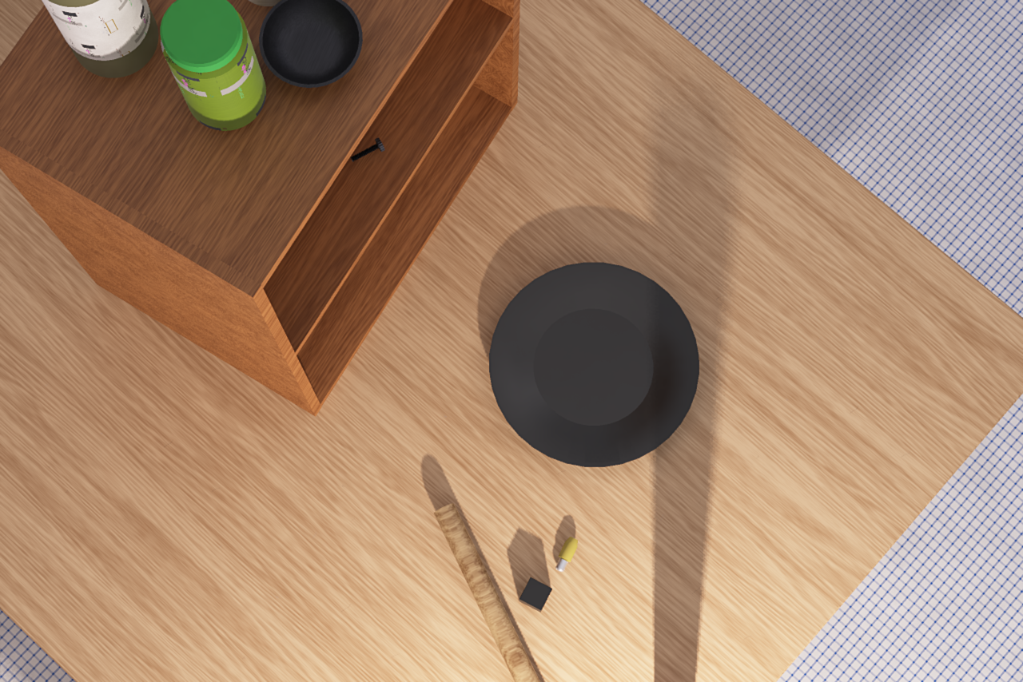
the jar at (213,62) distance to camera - 1.42 metres
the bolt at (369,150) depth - 1.82 metres
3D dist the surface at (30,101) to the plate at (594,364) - 0.74 metres
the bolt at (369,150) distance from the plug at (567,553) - 0.50 metres
